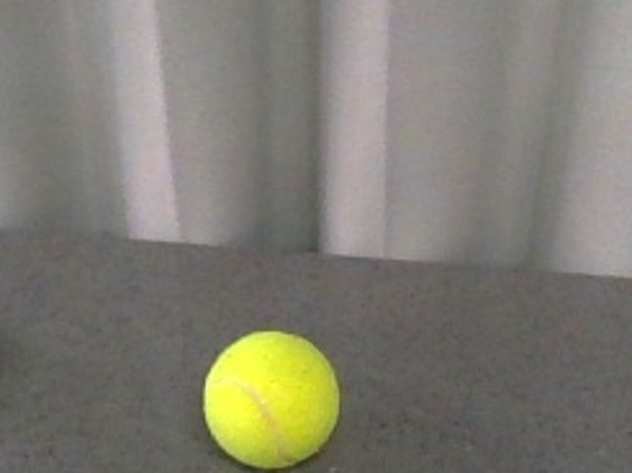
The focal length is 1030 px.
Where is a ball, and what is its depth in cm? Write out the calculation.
Location: (273, 389)
Edges: (271, 332), (271, 469)
Apparent size = 469 - 332 = 137 px
Physical size ≈ 6.8 cm
Depth = focal length · physical size / apparent size = 1030 · 6.8 / 137 = 51.1 cm
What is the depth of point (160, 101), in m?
0.67
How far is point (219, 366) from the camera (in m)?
0.52
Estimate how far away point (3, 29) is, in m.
0.68
